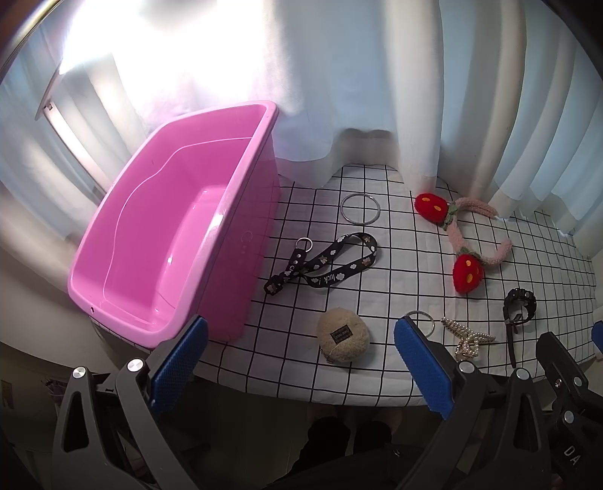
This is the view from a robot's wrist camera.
Which has the larger depth value, the pearl hair clip at column 467, row 339 or the strawberry headband at column 468, row 274?
The strawberry headband
Determine whether the beige fluffy pouch at column 342, row 339 is positioned farther from the camera than the empty pink tub at column 151, row 241. Yes or no?
No
Given 900 millimeters, is the black strap at column 328, row 266 nearer the camera than that? Yes or no?
Yes
which of the spot at column 276, row 78 and the spot at column 476, row 199 does the camera see from farther away
The spot at column 476, row 199
Does the camera see the spot at column 380, row 442 at a greater distance than the spot at column 334, row 334? Yes or no?
Yes
What distance separates the spot at column 271, row 249 from the camera in millimeters?
394 millimeters
